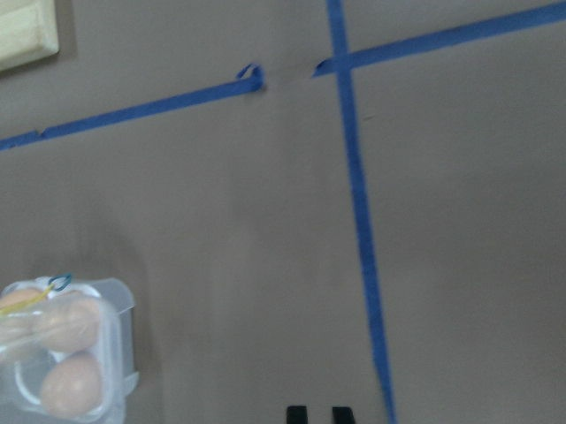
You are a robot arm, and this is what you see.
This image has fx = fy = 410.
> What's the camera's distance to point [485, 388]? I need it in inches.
9.5 inches
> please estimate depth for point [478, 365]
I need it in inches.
9.5 inches
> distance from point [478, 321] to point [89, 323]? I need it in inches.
10.2 inches
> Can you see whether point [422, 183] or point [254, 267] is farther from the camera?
point [254, 267]
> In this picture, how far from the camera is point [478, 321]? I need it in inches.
9.5 inches
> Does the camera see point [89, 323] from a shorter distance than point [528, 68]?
no
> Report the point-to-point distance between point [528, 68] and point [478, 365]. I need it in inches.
6.8 inches
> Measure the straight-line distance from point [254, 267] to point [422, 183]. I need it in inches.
5.0 inches
